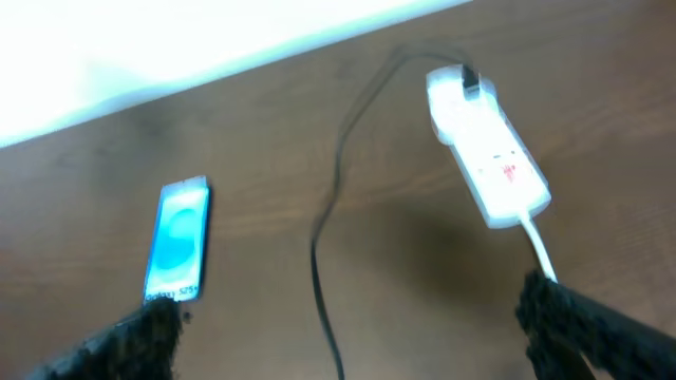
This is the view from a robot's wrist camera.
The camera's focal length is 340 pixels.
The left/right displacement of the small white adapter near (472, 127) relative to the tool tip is 15 centimeters to the right.
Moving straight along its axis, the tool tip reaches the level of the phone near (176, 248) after 27 centimeters.
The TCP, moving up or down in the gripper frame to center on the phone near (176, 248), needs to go 17 centimeters down.
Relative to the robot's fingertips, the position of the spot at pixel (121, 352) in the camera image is lower.
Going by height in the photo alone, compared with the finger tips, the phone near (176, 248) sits higher.
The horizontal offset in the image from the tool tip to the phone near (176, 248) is 19 centimeters to the left.
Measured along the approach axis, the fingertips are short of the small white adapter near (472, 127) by 31 centimeters.
